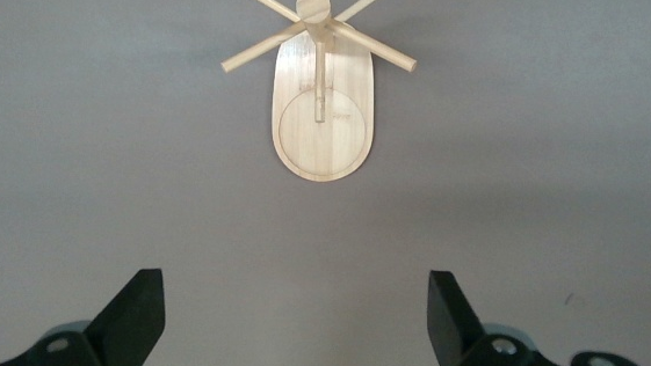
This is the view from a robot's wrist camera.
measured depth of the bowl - Bowl not found
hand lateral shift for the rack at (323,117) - 0.8 cm to the right
